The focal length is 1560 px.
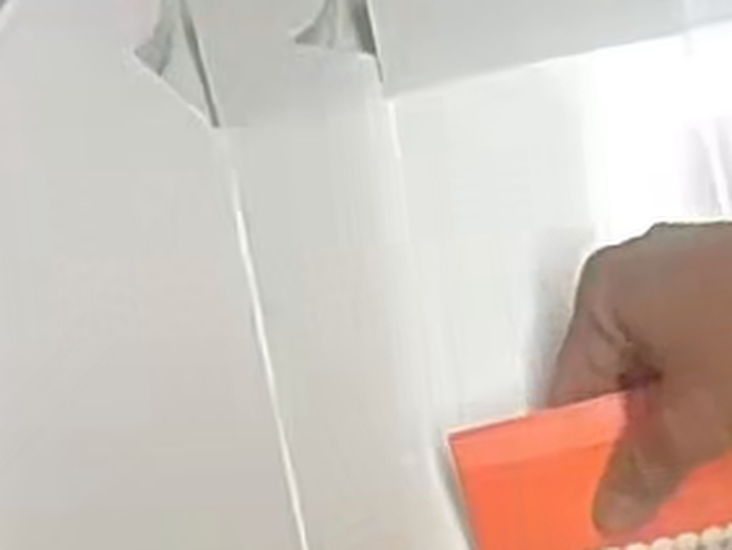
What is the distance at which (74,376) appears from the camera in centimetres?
52.2

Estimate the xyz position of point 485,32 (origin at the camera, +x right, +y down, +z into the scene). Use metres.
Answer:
(0.042, -0.084, 0.548)

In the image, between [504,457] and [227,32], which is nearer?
[504,457]

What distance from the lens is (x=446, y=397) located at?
0.535m

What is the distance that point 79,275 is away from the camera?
52.9 cm

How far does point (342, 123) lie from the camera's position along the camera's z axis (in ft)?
1.797

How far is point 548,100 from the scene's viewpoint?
54.8 centimetres

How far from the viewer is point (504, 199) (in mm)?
545

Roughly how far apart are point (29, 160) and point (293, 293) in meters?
0.096

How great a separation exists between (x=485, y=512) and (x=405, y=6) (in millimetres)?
177

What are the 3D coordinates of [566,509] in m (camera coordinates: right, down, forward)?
(0.065, 0.076, 0.501)

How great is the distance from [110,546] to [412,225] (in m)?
0.148

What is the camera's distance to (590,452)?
0.497 meters

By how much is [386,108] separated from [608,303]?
12.2 centimetres

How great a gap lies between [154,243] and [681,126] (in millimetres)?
185

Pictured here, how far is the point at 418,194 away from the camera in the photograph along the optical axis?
54.4 centimetres

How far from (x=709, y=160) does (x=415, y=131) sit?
10.3 centimetres

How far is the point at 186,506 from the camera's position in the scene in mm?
517

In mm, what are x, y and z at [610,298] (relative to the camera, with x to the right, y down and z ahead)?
(74, 7, 468)
